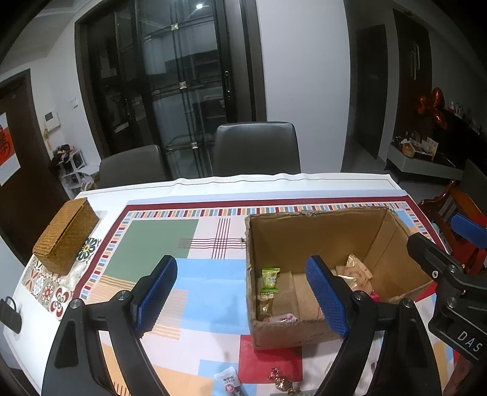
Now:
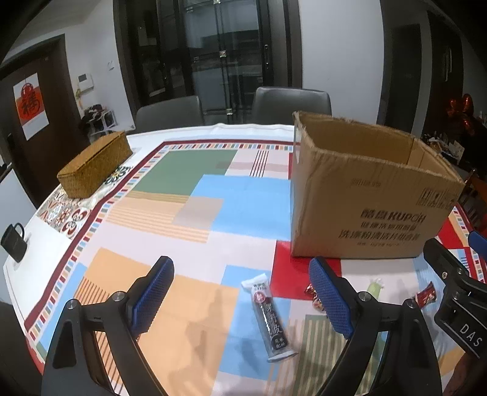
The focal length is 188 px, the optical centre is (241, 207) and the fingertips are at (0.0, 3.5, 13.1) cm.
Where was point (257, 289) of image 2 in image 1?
[227, 382]
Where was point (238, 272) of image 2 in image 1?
[210, 365]
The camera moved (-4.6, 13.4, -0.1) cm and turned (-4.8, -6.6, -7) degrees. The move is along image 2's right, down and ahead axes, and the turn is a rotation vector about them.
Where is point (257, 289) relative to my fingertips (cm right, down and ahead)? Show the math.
Same point in image 1: (227, 382)
Lens distortion: too large to triangulate
Depth ≈ 20.0 cm
Right of the camera ≈ 1.9 cm
Down from the camera ≈ 9.5 cm
From the fingertips = (right, down, depth) - fingertips = (1.9, 9.5, 20.0) - (0.0, 3.5, 13.1) = (1.9, 6.0, 6.9) cm
Between the fingers? no
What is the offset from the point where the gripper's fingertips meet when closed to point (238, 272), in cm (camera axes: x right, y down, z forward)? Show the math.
Same point in image 1: (210, 365)
Lens distortion: too large to triangulate
Depth ≈ 23.6 cm
Right of the camera ≈ -0.3 cm
Down from the camera ≈ 8.5 cm
From the fingertips = (right, down, depth) - fingertips = (-0.3, 8.5, 23.6) - (0.0, 3.5, 13.1) = (-0.3, 5.0, 10.5) cm
Between the fingers? no
